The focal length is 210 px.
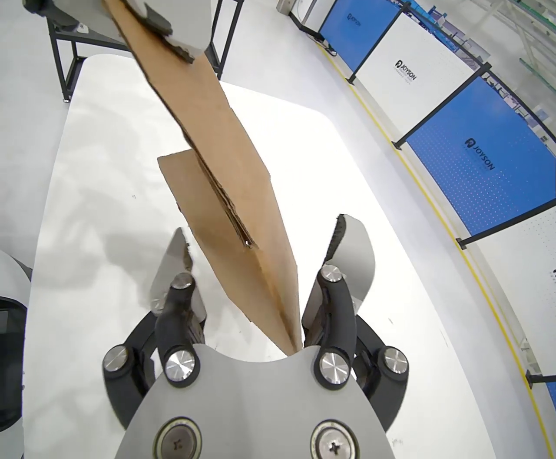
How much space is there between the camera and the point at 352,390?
56 millimetres

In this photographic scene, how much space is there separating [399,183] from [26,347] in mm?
2706

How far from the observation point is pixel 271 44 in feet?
8.116

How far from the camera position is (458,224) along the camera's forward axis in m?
2.233

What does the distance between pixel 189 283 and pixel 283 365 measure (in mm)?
48

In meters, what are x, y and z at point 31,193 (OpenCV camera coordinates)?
(-0.878, -0.144, 0.779)

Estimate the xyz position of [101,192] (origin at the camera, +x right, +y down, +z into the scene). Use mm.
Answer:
(-188, -44, 247)

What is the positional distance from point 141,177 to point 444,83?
133.08 inches

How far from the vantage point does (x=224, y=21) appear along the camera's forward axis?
2.181 meters

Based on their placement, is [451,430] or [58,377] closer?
[58,377]

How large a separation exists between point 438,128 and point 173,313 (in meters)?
3.315

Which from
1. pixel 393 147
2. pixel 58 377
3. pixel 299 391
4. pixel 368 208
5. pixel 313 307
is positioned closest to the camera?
pixel 299 391

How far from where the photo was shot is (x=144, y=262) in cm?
23.2

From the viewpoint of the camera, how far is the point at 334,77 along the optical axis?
2.883m

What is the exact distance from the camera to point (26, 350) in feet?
0.535

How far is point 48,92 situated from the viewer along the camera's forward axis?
1.009 metres

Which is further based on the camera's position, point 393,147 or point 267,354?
point 393,147

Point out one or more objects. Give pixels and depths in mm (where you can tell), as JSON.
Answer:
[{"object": "white table", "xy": [109, 174], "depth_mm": 261}, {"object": "flat carton", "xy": [226, 143]}]
